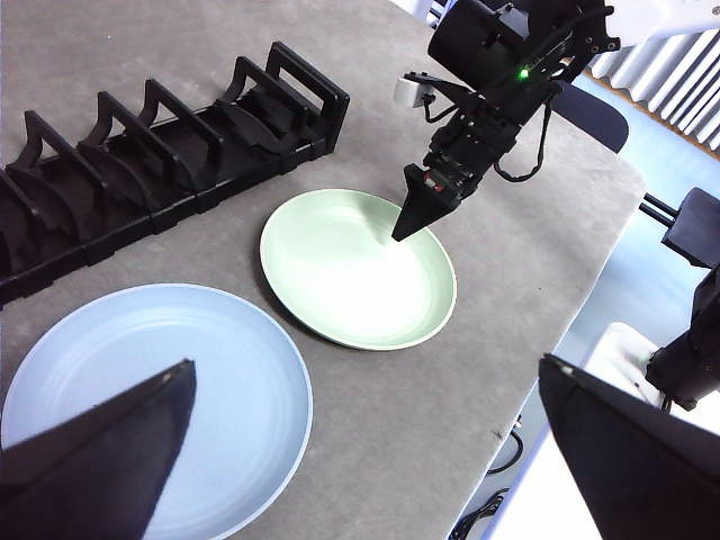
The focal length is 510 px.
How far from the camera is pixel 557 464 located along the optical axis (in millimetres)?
458

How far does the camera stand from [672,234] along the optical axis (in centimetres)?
146.4

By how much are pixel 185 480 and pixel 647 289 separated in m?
2.003

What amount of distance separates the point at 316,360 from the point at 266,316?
0.061 metres

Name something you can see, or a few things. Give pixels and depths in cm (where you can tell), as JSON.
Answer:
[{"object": "green plate", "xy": [336, 271], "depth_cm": 51.0}, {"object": "grey table", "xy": [506, 338], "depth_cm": 52.9}, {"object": "blue plate", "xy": [231, 405], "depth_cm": 38.9}, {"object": "rack", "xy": [147, 159]}]

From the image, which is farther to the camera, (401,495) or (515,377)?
(515,377)

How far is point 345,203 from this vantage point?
565mm

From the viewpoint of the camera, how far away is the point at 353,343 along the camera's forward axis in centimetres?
45.5

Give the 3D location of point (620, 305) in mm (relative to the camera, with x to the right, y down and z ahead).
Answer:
(907, 125, 1852)

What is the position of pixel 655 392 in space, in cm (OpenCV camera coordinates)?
(30.4, 12.9, 54.5)

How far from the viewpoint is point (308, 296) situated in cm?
48.1

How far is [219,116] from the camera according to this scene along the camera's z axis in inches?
22.98

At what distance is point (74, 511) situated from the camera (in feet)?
0.280

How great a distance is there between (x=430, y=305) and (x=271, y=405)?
0.660 feet

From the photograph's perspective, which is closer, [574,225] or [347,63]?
[574,225]

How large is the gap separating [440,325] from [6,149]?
443 mm

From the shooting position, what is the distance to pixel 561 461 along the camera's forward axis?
0.460m
